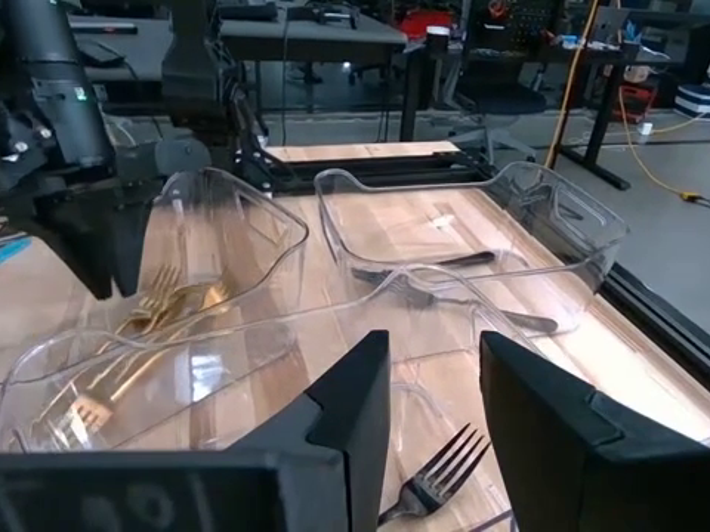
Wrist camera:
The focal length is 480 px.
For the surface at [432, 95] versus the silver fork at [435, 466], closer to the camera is the silver fork at [435, 466].
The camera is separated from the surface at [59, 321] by 0.427 m.
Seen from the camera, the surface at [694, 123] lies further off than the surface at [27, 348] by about 3.954 m.
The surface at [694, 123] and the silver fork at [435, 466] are 5.400 m apart.
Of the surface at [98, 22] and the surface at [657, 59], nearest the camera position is the surface at [98, 22].
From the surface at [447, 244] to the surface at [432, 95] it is 3.174 m.
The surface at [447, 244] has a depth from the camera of 0.563 m.
